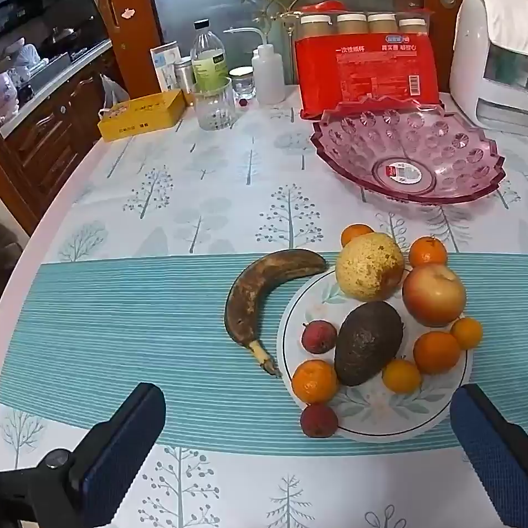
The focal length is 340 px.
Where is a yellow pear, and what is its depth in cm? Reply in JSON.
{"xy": [370, 267], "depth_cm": 31.7}
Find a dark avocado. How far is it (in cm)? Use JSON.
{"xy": [368, 343], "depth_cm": 29.3}
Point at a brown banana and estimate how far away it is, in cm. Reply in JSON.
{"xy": [259, 292], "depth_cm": 35.3}
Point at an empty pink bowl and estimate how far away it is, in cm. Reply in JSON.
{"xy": [409, 156], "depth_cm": 50.7}
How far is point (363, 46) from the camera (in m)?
0.488
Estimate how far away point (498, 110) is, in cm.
52.7
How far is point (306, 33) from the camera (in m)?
0.470
